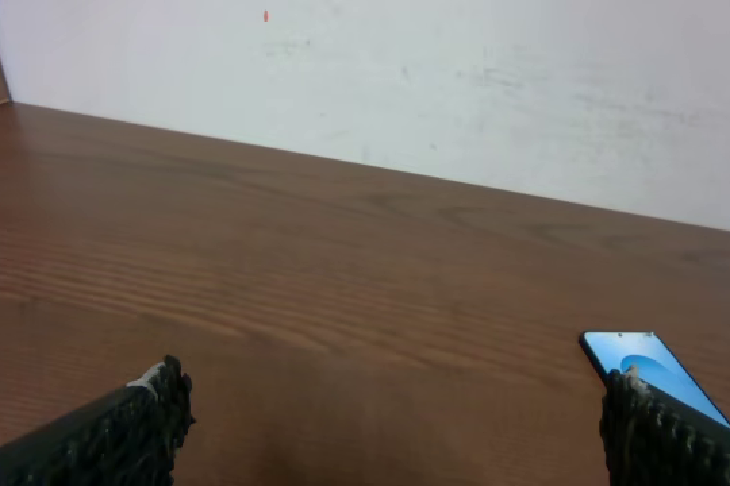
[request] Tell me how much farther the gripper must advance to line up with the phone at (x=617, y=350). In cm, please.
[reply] 21.2
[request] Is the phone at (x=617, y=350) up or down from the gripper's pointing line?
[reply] down
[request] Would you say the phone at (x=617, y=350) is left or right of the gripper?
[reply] right
